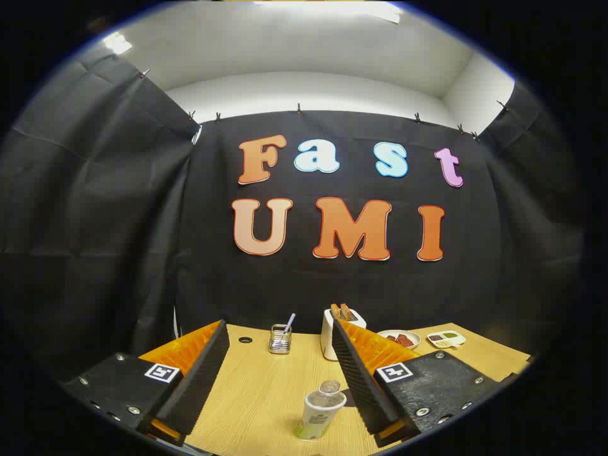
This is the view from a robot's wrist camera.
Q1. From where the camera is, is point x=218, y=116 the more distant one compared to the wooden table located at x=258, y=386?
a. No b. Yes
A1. b. Yes

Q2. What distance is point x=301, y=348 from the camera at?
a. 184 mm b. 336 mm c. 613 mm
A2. c. 613 mm

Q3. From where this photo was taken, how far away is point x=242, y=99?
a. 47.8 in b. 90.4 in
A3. a. 47.8 in

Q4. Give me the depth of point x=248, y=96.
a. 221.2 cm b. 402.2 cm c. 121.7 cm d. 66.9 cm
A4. c. 121.7 cm

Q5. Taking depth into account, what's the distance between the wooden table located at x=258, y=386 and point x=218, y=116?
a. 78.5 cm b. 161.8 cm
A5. b. 161.8 cm

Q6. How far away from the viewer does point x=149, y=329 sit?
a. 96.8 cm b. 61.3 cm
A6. b. 61.3 cm

